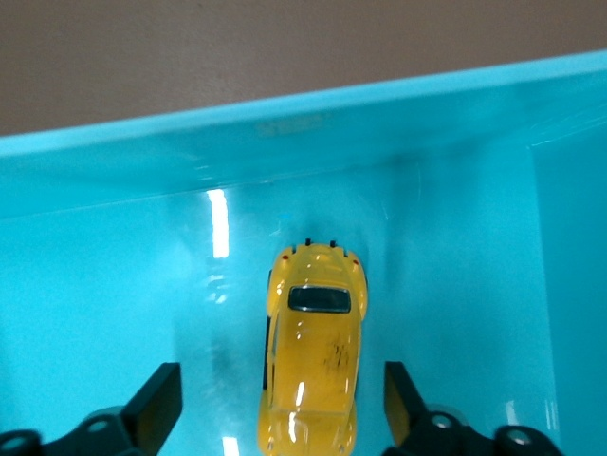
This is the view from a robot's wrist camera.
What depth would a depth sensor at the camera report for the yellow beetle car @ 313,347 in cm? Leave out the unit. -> 13.4
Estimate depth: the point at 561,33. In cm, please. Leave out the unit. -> 16.4
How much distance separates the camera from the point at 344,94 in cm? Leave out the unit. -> 10.9
